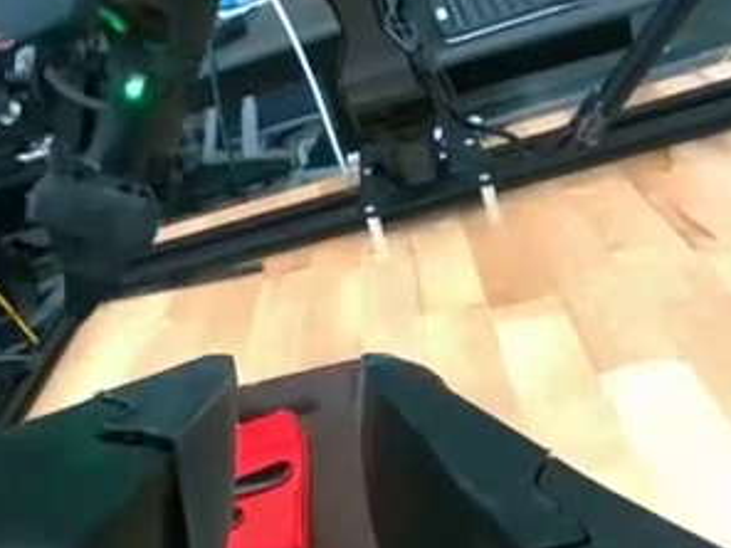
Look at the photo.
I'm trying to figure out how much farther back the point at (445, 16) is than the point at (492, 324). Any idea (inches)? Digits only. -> 21.6
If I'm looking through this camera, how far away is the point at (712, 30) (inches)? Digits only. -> 33.4
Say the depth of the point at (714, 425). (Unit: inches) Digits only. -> 17.6
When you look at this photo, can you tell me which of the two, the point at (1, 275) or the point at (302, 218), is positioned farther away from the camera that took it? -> point at (1, 275)
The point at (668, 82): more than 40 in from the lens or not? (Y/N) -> N
